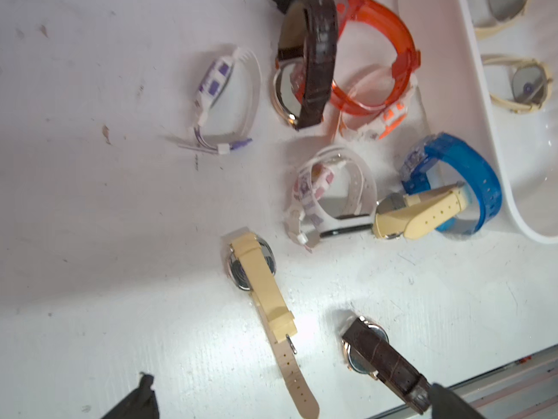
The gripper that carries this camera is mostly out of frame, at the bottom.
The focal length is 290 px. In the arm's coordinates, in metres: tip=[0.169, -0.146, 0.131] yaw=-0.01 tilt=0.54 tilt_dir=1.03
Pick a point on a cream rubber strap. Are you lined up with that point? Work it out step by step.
Cream rubber strap: at (277, 318)
Going straight down, the gripper lands at: (240, 314)
Gap right in the picture ≈ 0.018 m
Gap up in the picture ≈ 0.005 m
Picture right, in the arm's axes = (cos(yaw), sin(yaw)) = (cos(-0.01), sin(-0.01)) = (1.000, -0.010)
Picture up, in the arm's axes = (-sin(yaw), cos(yaw)) = (0.010, 1.000)
Move = gap right × picture right + gap up × picture up = 0.018 × (1.000, -0.010) + 0.005 × (0.010, 1.000) = (0.018, 0.005) m
New position = tip + move = (0.169, -0.146) + (0.018, 0.005) = (0.187, -0.141) m
Length of the move = √(0.018² + 0.005²) = 0.019 m
Lined up (within 0.02 m)? 0.019 < 0.02, so yes
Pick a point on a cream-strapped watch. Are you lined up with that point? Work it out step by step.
Cream-strapped watch: at (532, 79)
Going straight down, the gripper lands at: (240, 314)
Gap right in the picture ≈ 0.265 m
Gap up in the picture ≈ 0.190 m
Picture right, in the arm's axes = (cos(yaw), sin(yaw)) = (cos(-0.01), sin(-0.01)) = (1.000, -0.010)
Picture up, in the arm's axes = (-sin(yaw), cos(yaw)) = (0.010, 1.000)
Move = gap right × picture right + gap up × picture up = 0.265 × (1.000, -0.010) + 0.190 × (0.010, 1.000) = (0.267, 0.187) m
New position = tip + move = (0.169, -0.146) + (0.267, 0.187) = (0.436, 0.041) m
Length of the move = √(0.267² + 0.187²) = 0.326 m
Lined up (within 0.02 m)? 0.326 ≥ 0.02, so no
